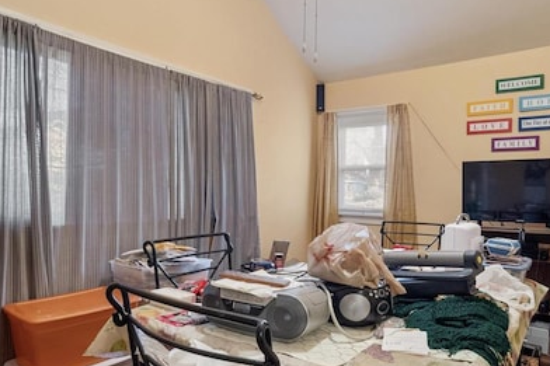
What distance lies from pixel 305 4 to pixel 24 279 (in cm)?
321

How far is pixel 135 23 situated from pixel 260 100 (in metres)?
1.39

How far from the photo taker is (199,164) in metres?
3.18

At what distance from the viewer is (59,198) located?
2.34 metres

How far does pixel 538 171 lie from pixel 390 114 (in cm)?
150

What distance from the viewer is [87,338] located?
200 cm

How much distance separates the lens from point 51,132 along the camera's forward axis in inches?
90.9

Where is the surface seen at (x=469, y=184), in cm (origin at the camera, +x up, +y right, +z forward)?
(-2, 176, 359)

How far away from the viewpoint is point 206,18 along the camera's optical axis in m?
3.39

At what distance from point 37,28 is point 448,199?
11.7 feet

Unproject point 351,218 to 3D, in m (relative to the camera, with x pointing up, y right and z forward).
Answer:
(-0.41, 0.87, 4.53)

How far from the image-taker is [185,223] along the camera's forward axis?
3080 mm

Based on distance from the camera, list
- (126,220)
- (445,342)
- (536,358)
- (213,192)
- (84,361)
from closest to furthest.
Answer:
(445,342) → (536,358) → (84,361) → (126,220) → (213,192)

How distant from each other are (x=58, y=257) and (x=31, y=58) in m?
1.10

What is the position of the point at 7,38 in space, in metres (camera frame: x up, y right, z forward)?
(0.73, -1.36, 2.14)

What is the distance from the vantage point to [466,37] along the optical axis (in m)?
3.67

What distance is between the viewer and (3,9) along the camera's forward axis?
214cm

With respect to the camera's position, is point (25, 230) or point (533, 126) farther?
point (533, 126)

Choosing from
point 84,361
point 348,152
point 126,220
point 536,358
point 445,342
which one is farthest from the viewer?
point 348,152

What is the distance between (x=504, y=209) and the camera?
11.1 feet

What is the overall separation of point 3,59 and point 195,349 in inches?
81.0

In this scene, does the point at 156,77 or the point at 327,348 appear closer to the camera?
the point at 327,348

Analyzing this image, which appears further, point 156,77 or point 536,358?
point 156,77
